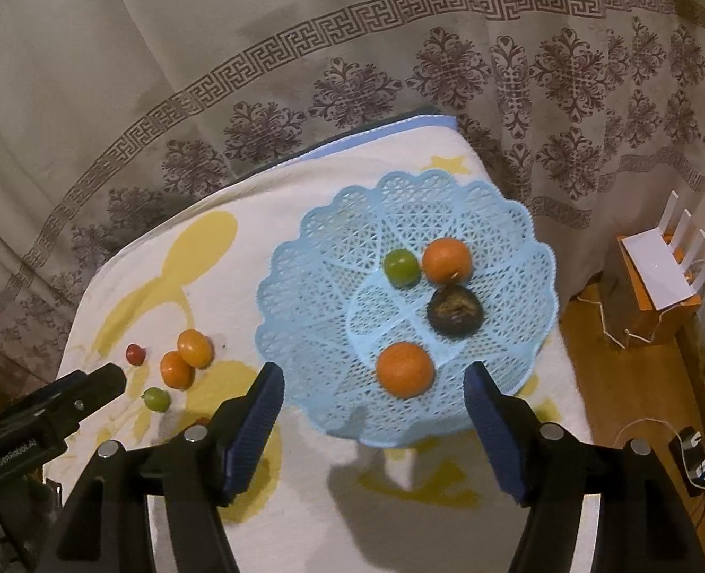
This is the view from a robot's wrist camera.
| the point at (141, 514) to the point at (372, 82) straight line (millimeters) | 510 |
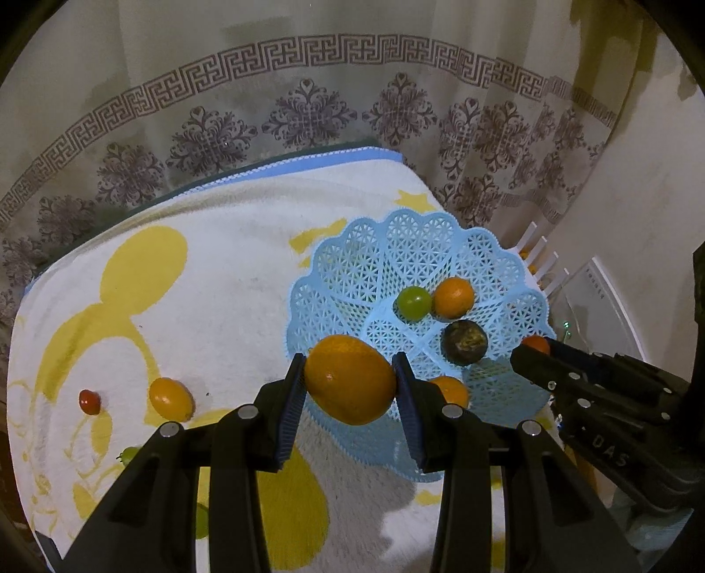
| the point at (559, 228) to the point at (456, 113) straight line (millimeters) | 666 |
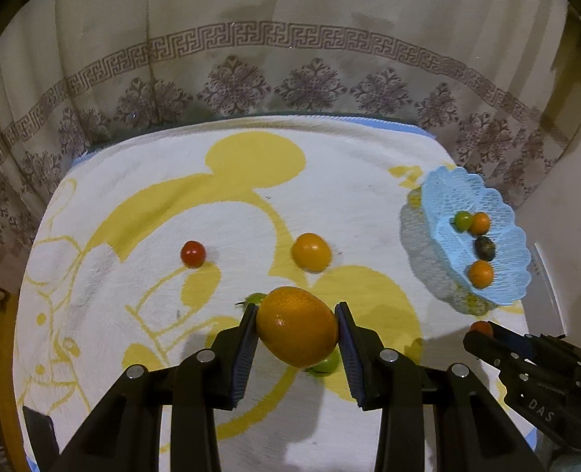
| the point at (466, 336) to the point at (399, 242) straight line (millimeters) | 162 |
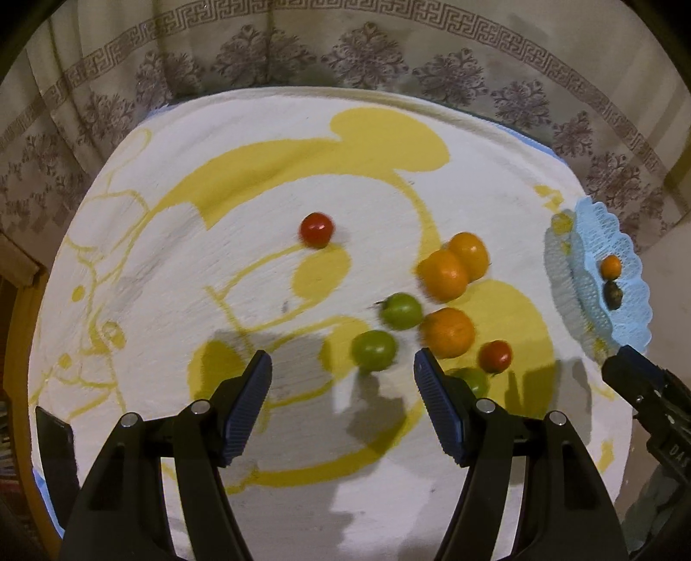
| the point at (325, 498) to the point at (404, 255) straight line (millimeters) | 210 |
